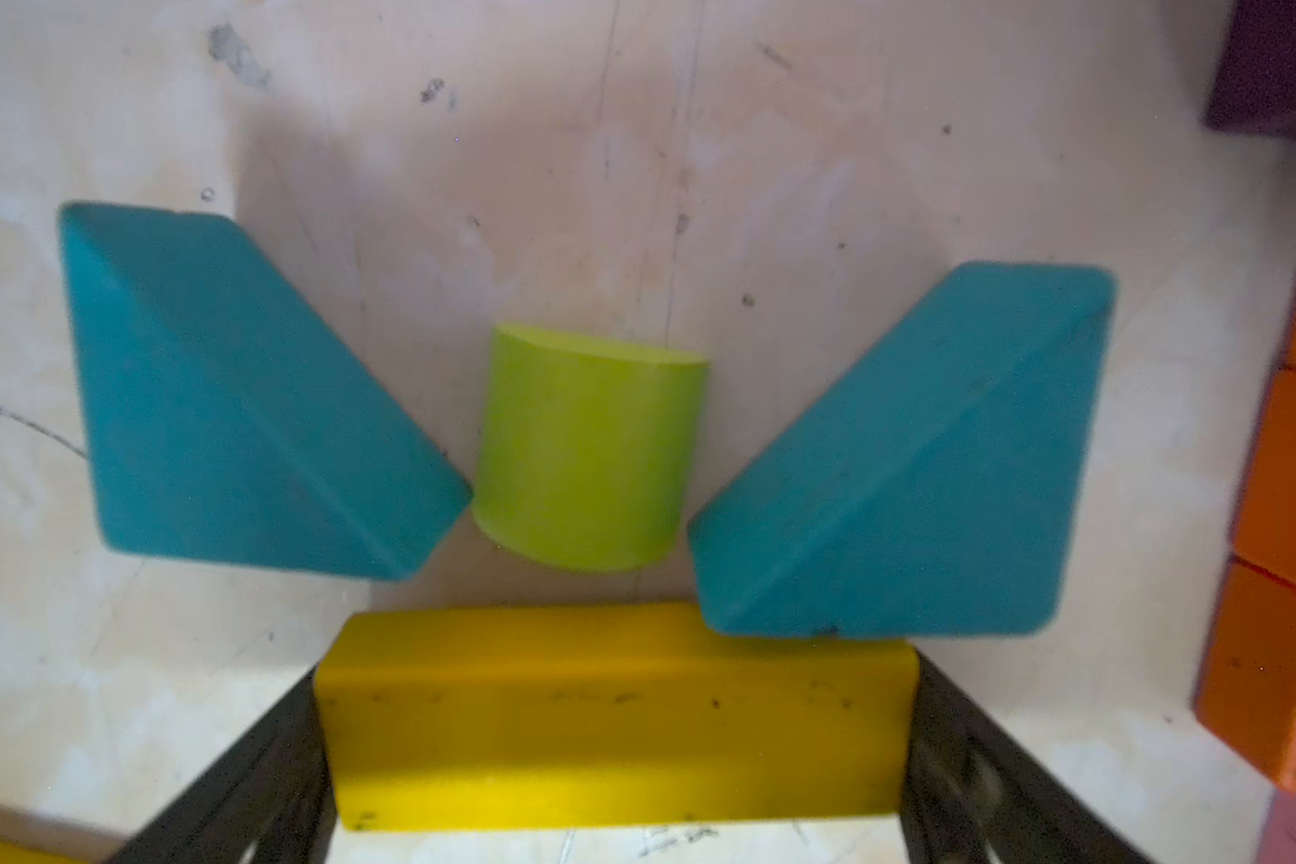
the yellow bar @ x=617, y=745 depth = 8 centimetres
length estimate for the yellow bar @ x=617, y=745 = 9 centimetres
